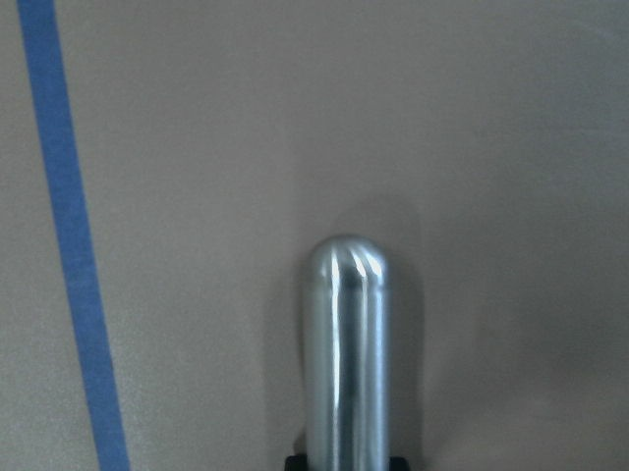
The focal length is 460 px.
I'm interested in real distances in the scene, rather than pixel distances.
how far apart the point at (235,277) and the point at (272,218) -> 0.8 inches
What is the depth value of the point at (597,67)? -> 5.2 inches
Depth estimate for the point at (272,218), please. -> 5.4 inches
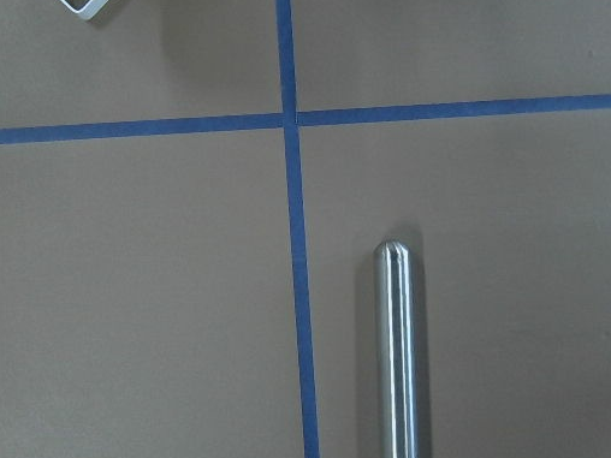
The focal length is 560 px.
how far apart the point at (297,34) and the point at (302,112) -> 2.0 inches
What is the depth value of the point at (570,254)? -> 14.7 inches
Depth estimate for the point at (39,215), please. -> 14.6 inches
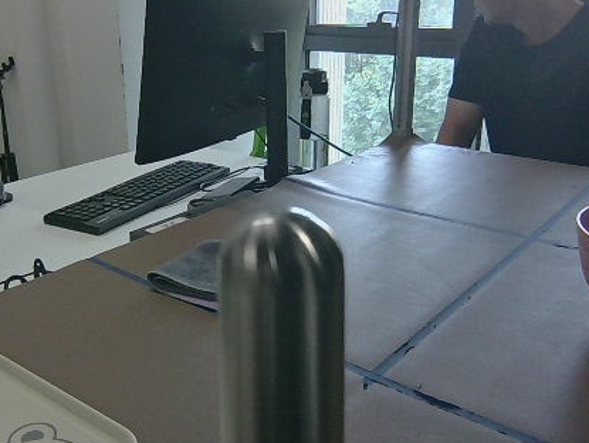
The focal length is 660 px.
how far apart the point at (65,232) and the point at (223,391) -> 44.5 inches
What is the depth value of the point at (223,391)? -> 4.1 inches
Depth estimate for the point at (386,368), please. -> 22.9 inches
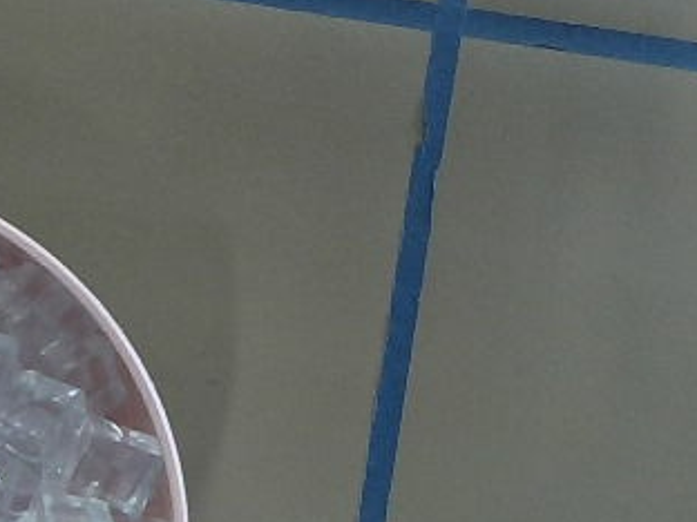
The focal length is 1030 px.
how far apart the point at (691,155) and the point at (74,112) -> 8.6 inches
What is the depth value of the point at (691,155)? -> 14.5 inches
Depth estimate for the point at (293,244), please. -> 14.4 inches
